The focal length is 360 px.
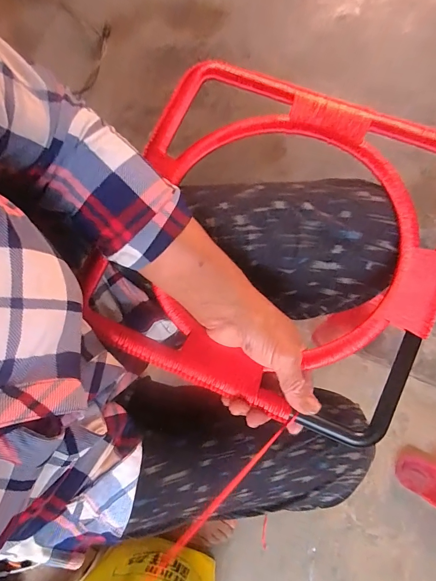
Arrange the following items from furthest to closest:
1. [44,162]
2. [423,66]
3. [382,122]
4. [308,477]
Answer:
[423,66] → [382,122] → [308,477] → [44,162]

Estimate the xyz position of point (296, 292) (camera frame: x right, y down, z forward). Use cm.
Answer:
(8.6, 1.0, 39.9)

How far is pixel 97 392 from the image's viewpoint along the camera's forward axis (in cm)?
30.6

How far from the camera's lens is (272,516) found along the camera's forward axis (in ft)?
2.183

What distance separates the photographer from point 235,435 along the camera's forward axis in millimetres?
355

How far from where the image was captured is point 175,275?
329 millimetres

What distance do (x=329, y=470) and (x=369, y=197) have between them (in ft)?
0.946

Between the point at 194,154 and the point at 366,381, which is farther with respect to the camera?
the point at 366,381

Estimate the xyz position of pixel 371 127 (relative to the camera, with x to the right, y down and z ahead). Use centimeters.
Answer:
(16.2, -16.3, 41.7)

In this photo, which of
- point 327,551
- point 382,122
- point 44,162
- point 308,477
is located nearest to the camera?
point 44,162

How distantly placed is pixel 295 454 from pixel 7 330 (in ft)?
0.975

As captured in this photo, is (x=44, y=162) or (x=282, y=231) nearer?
(x=44, y=162)

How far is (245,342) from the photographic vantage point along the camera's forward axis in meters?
0.317

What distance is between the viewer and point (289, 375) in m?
0.309

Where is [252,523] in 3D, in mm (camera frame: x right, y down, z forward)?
(70, 468, 642)

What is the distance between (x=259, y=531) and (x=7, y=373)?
0.629 m

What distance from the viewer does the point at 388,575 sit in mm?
638

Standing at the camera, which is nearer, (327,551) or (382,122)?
(382,122)

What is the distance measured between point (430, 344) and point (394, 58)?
30.90 inches

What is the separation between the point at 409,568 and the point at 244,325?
2.345ft

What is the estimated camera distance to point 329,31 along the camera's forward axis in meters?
1.111

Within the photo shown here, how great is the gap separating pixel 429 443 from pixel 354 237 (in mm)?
579

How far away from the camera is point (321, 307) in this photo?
419 mm
